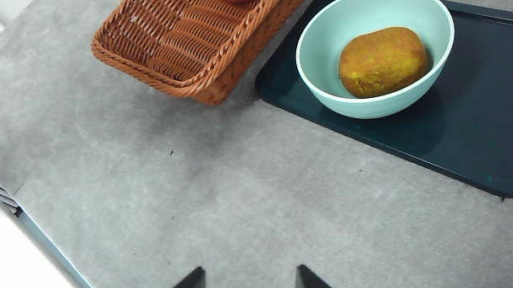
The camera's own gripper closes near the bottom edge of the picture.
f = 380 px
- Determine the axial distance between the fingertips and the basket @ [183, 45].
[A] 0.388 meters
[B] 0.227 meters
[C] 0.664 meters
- [A]
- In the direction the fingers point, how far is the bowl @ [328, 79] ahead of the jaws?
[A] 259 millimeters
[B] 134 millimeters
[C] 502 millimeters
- [A]
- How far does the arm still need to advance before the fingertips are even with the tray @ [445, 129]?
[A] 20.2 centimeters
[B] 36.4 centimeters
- [A]
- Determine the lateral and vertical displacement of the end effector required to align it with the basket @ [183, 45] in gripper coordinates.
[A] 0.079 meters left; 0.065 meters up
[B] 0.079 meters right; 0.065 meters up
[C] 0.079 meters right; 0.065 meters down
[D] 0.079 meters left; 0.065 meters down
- [A]
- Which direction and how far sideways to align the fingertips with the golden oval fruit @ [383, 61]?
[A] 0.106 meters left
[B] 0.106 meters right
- [B]
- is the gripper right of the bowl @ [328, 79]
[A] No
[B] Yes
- [A]
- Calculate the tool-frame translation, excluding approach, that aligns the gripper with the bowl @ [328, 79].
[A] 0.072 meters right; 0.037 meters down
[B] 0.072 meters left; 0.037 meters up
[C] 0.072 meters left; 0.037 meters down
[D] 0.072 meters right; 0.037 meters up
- [D]
